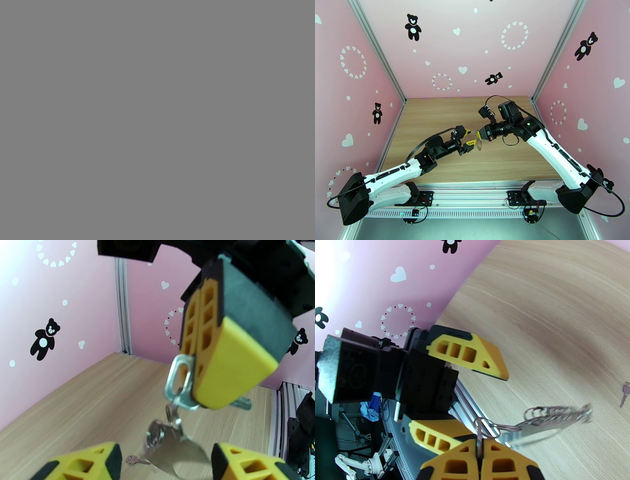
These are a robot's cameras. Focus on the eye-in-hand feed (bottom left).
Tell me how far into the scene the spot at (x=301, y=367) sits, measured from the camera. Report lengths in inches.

20.7 in.

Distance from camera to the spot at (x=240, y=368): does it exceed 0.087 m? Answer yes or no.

No.

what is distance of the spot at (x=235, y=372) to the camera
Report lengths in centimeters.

6.9 cm.

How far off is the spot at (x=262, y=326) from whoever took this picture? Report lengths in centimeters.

6.9 cm.

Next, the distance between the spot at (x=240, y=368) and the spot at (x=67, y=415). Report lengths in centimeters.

53.8 cm.

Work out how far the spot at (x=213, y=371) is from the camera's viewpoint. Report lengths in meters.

0.071 m.

